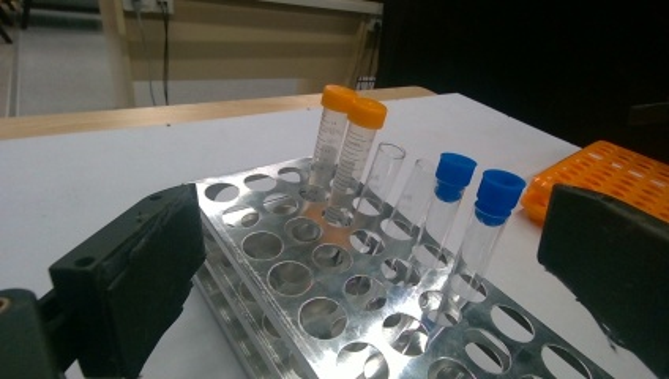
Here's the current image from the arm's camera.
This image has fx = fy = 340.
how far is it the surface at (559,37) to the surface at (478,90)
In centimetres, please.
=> 32.8 cm
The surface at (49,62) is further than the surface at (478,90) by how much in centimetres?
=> 95.2 cm
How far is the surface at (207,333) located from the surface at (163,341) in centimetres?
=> 2.3 cm
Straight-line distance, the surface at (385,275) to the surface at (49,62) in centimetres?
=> 306.4 cm
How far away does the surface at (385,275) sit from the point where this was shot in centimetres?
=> 16.1 cm
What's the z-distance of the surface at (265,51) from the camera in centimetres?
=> 165.4 cm
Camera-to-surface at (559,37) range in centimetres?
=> 109.1 cm
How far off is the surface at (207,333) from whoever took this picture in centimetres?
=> 19.7 cm
